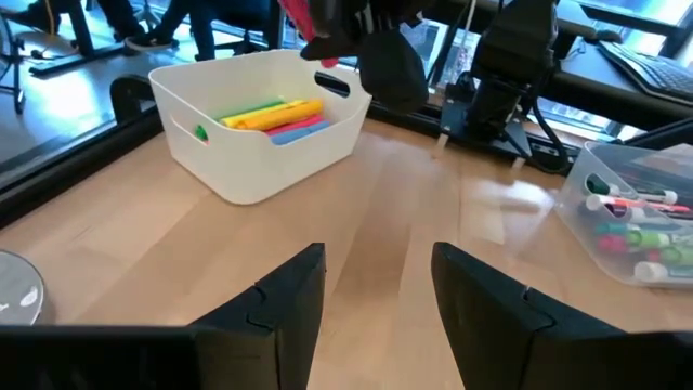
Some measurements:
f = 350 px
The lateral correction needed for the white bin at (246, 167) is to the left.
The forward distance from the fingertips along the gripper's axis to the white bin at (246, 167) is 18.3 cm.
